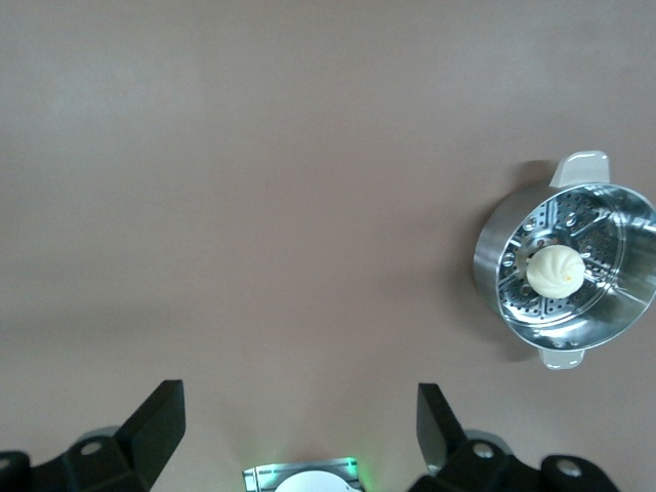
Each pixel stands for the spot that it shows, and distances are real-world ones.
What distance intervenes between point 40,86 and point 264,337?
1.449ft

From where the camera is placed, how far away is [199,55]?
491mm

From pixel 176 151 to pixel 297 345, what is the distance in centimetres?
32.9

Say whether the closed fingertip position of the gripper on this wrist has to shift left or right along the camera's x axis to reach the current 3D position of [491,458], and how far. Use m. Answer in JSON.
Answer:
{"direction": "right", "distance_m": 0.052}

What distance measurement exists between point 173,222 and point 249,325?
0.606 ft

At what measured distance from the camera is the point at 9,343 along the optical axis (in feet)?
1.896

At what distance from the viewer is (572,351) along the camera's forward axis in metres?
0.556

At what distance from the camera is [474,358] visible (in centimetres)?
63.8

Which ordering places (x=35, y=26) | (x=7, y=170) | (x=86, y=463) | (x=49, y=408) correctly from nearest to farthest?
(x=86, y=463), (x=35, y=26), (x=7, y=170), (x=49, y=408)

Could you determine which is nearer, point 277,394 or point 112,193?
point 112,193

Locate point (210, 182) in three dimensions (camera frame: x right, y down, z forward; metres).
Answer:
(-0.162, -0.087, 0.534)

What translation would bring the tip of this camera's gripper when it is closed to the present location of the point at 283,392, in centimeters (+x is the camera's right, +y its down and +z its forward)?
(-6.4, 17.0, 46.7)

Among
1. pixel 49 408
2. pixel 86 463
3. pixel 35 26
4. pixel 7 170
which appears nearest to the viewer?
pixel 86 463

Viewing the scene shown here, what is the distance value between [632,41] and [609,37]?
0.033m

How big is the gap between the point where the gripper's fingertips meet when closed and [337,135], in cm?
42.1

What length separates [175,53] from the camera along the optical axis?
0.489 meters

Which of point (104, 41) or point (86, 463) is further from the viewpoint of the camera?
point (104, 41)

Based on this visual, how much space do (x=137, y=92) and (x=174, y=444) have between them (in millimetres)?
485

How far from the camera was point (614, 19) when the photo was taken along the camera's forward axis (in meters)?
0.511

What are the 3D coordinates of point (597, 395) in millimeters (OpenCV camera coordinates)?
(458, 254, 675)

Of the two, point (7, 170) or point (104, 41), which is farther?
point (7, 170)

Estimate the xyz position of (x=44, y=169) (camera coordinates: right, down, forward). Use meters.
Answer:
(-0.376, -0.102, 0.516)

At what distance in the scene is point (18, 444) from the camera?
0.625 meters

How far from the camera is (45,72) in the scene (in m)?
0.485

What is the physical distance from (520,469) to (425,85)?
0.502 metres

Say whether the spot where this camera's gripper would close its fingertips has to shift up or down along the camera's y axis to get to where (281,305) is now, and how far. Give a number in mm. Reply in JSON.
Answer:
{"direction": "down", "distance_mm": 27}

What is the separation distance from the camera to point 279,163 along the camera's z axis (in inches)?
21.00
